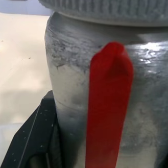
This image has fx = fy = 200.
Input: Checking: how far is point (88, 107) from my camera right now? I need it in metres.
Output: 0.056 m
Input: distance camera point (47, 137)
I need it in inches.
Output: 2.5 in
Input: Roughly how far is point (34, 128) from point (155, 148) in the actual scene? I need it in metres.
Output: 0.039 m
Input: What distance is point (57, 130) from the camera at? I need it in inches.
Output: 2.7 in
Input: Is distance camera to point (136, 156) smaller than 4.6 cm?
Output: No
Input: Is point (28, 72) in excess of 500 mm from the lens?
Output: No
